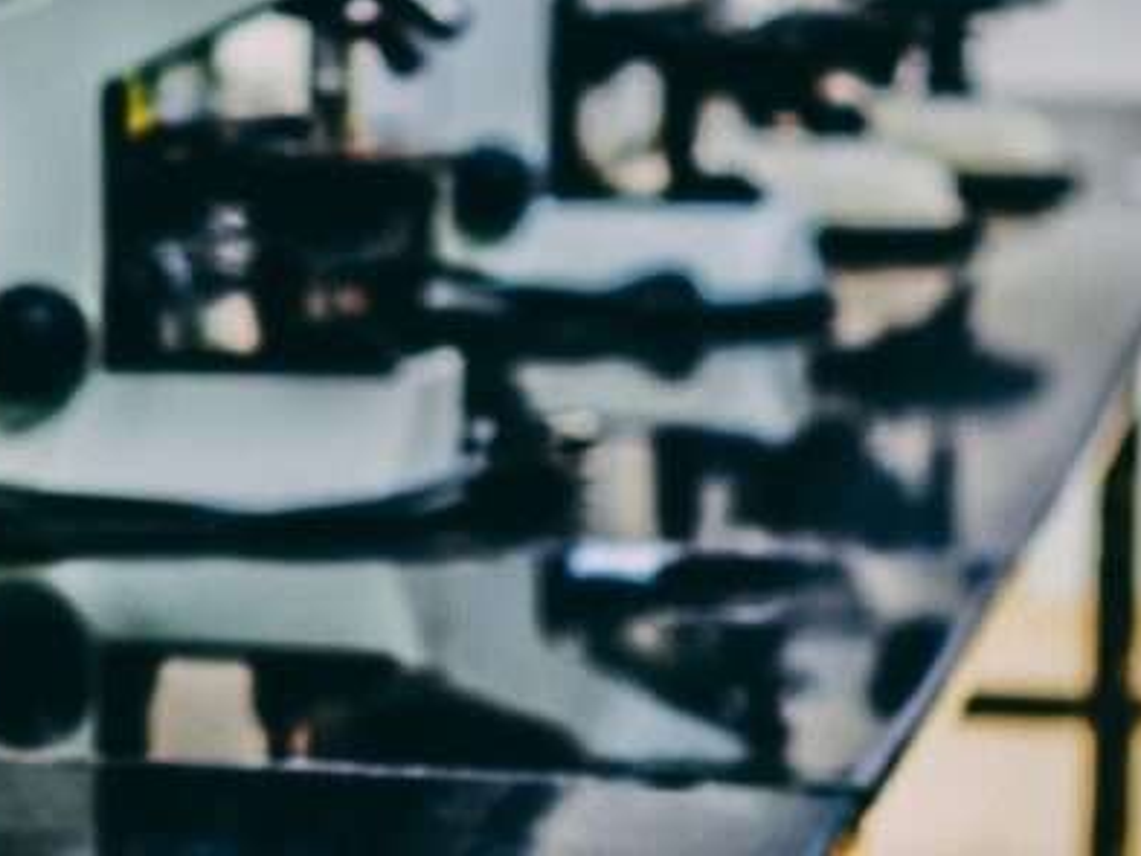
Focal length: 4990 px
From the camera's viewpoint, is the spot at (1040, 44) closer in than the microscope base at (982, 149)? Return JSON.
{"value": false}
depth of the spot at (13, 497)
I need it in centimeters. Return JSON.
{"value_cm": 201}
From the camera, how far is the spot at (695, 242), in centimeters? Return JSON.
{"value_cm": 260}
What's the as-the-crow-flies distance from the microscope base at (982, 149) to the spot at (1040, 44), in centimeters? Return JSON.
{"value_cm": 78}
